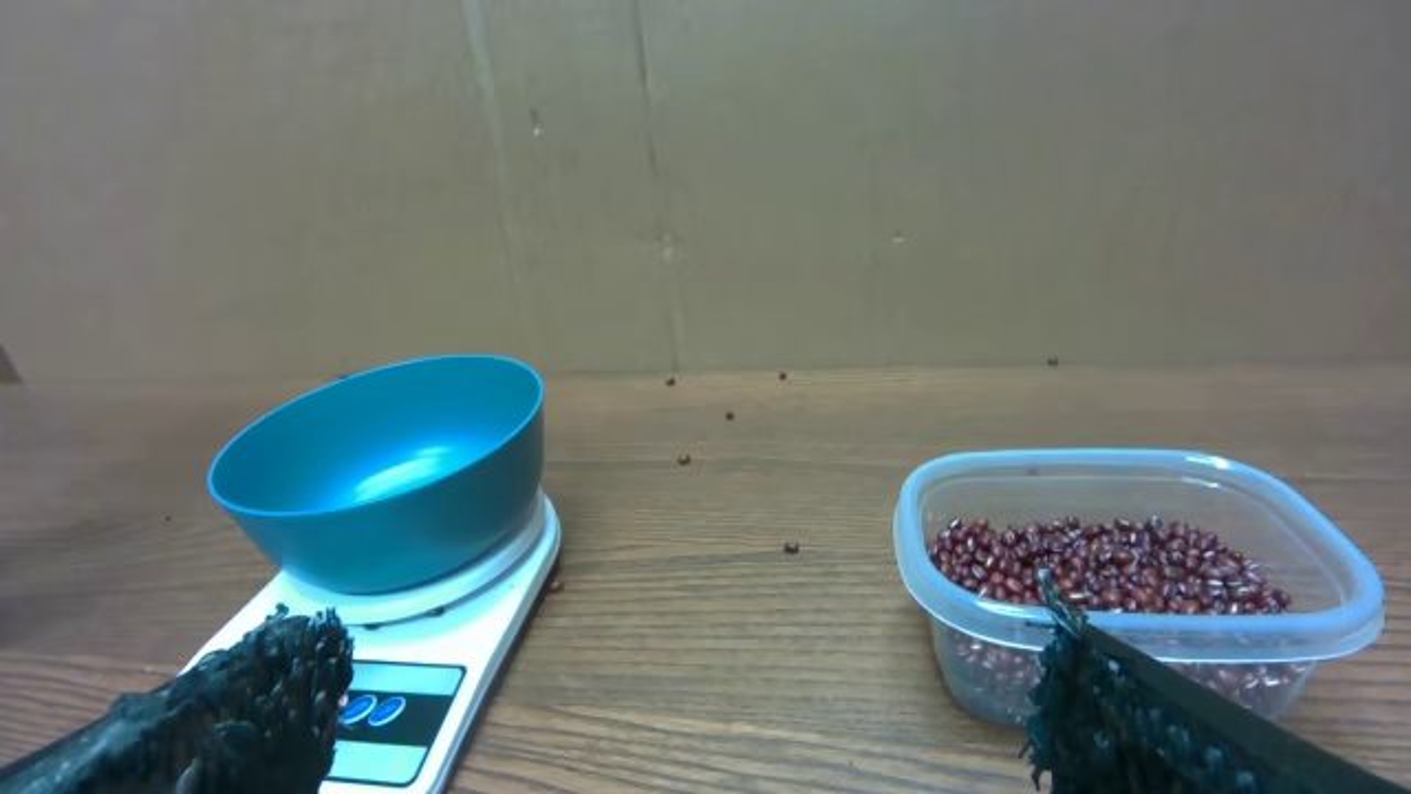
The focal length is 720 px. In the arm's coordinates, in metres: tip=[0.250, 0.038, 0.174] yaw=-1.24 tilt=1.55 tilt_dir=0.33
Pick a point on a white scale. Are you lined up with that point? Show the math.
White scale: at (433, 631)
Where the gripper would land if lowered straight down: below the picture
Gap right in the picture ≈ -0.146 m
Gap up in the picture ≈ 0.188 m
Picture right, in the arm's axes = (cos(yaw), sin(yaw)) = (cos(-1.24), sin(-1.24)) = (0.325, -0.946)
Picture up, in the arm's axes = (-sin(yaw), cos(yaw)) = (0.946, 0.325)
Move = gap right * picture right + gap up * picture up = -0.146 * (0.325, -0.946) + 0.188 * (0.946, 0.325) = (0.130, 0.199) m
Goal = tip + move = (0.250, 0.038) + (0.130, 0.199) = (0.380, 0.237) m
Length of the move = sqrt(0.130^2 + 0.199^2) = 0.238 m
Lined up (within 0.02 m)? 0.238 >= 0.02, so no
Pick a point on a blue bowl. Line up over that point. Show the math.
Blue bowl: at (433, 417)
Where the gripper would land if lowered straight down: below the picture
Gap right in the picture ≈ -0.181 m
Gap up in the picture ≈ 0.328 m
Picture right, in the arm's axes = (cos(yaw), sin(yaw)) = (cos(-1.24), sin(-1.24)) = (0.325, -0.946)
Picture up, in the arm's axes = (-sin(yaw), cos(yaw)) = (0.946, 0.325)
Move = gap right * picture right + gap up * picture up = -0.181 * (0.325, -0.946) + 0.328 * (0.946, 0.325) = (0.251, 0.278) m
Goal = tip + move = (0.250, 0.038) + (0.251, 0.278) = (0.501, 0.316) m
Length of the move = sqrt(0.251^2 + 0.278^2) = 0.375 m
Lined up before the move (within 0.02 m)? 0.375 >= 0.02, so no
